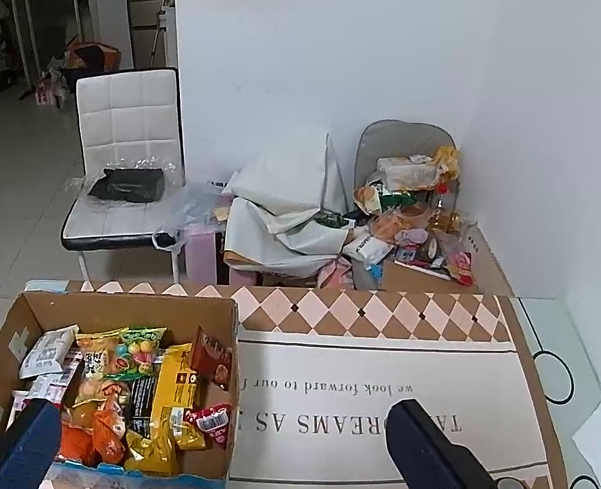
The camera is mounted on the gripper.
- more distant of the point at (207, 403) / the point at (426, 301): the point at (426, 301)
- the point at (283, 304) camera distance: 0.67 metres
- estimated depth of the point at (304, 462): 0.47 metres
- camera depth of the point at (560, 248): 0.85 metres
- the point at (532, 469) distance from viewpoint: 0.48 metres
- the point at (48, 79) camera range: 2.99 metres
